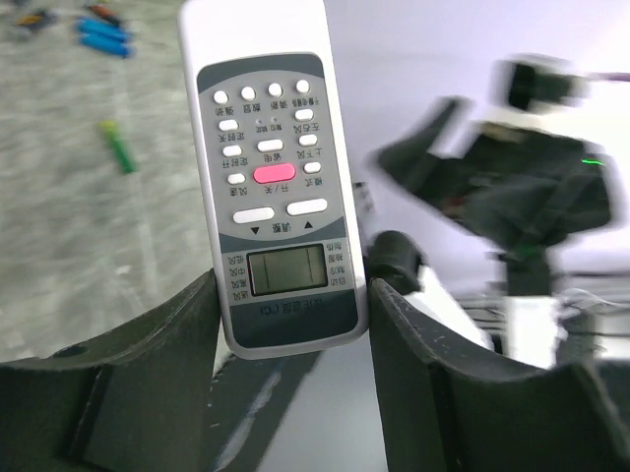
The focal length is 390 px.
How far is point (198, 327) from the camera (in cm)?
10.7
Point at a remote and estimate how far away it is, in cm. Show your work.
Pixel: (261, 84)
Edge pixels: (201, 183), (346, 161)
Apparent size = sqrt((346 - 201)^2 + (183 - 161)^2) = 147 px
Actual size: about 5.2 cm
Depth = focal length * actual size / apparent size = 390 * 5.2 / 147 = 13.8 cm
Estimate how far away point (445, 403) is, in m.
0.060
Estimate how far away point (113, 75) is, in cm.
31.4
